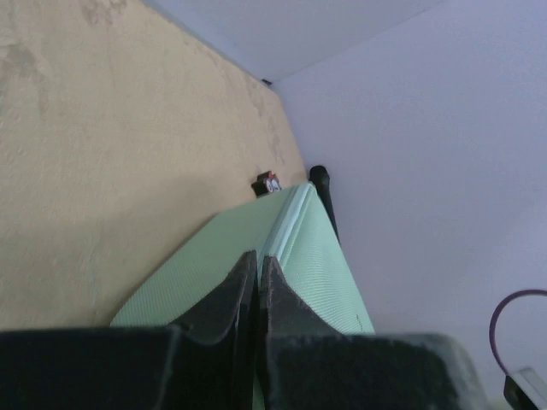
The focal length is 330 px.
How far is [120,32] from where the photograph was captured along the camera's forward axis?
0.271 metres

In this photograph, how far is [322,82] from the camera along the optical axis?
798 millimetres

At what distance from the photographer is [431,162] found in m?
0.762

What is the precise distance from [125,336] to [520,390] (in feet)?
1.259

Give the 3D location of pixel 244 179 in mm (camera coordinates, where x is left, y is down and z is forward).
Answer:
(44, -35, 419)

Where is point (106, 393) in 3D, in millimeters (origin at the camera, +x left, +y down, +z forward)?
(16, 17, 30)

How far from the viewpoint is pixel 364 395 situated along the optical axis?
30 millimetres

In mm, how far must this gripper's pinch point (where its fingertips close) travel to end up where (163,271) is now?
91

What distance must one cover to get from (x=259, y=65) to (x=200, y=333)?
2.283ft

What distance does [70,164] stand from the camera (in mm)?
184

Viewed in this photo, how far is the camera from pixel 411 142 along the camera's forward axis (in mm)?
767

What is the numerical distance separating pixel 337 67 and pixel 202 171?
0.587 m

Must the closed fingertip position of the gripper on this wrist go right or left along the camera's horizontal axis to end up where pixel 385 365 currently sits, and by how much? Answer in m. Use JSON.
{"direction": "right", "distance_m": 0.018}

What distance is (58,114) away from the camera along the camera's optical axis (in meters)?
0.188

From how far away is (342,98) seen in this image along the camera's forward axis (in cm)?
79.2

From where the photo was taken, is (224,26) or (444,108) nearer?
(224,26)

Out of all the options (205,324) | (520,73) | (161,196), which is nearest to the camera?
(205,324)

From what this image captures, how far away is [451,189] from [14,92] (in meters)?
0.794

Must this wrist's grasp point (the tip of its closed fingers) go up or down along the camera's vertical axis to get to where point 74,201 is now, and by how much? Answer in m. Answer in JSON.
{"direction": "up", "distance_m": 0.028}

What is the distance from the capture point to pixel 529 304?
0.736 m

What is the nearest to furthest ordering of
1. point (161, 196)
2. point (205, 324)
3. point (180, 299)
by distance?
point (205, 324) → point (180, 299) → point (161, 196)

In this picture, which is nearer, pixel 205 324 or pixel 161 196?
pixel 205 324

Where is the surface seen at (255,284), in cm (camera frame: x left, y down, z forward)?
(0.8, 2.6, 11.2)

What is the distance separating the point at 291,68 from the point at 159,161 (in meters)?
0.597

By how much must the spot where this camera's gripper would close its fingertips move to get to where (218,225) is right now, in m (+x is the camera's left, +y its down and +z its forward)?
(0.040, -0.010, 0.117)

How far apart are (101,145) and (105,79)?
0.186 ft
